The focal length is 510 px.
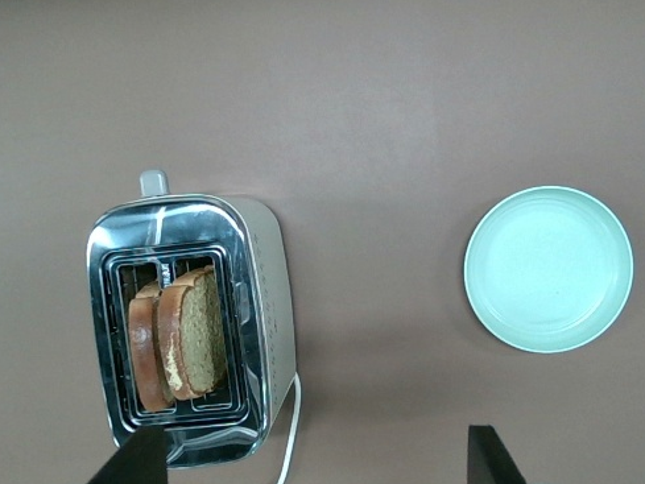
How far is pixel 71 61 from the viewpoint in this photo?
25.31 inches

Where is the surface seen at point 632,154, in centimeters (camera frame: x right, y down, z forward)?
(37.1, -10.4, 58.8)

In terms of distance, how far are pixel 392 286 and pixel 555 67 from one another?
0.327 metres

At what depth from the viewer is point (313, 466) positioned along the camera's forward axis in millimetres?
651

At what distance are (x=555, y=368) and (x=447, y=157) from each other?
0.960ft

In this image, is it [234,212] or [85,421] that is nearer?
[234,212]

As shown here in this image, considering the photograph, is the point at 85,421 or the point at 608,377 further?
the point at 85,421

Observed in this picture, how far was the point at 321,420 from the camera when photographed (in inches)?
25.44

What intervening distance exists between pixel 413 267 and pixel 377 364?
130 mm

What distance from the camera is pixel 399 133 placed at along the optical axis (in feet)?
2.009

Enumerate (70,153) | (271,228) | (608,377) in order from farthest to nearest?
1. (70,153)
2. (608,377)
3. (271,228)

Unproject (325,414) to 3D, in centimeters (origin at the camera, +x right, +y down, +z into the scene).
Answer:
(0.4, 21.8, 64.5)

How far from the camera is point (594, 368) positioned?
2.002 ft

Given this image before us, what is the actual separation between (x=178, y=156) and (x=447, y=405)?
455mm

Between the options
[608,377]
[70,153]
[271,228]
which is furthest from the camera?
[70,153]

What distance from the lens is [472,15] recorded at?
1.950 ft

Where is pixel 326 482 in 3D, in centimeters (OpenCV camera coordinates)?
(0.6, 30.7, 65.2)

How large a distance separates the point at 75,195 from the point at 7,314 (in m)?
0.179

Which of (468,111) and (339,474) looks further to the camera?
(339,474)

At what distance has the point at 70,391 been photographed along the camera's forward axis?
26.54 inches

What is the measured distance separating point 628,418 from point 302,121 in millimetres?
545

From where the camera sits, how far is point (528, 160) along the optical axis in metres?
0.600

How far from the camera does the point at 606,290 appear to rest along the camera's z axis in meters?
0.594
